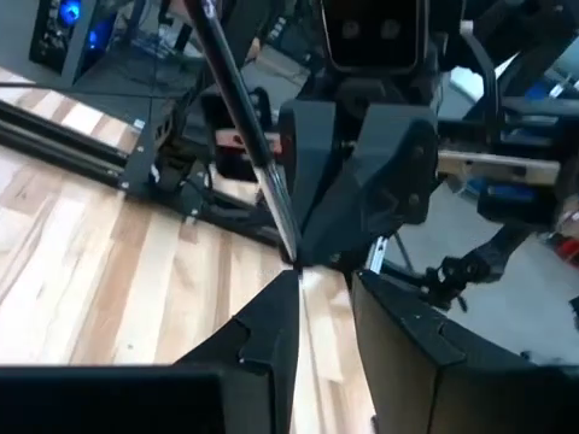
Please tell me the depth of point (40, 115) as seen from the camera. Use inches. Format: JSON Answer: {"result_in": 24.0}
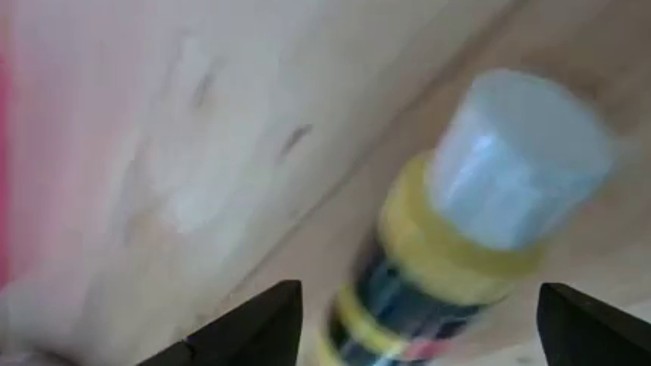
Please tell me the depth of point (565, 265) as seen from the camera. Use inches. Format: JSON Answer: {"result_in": 4.8}
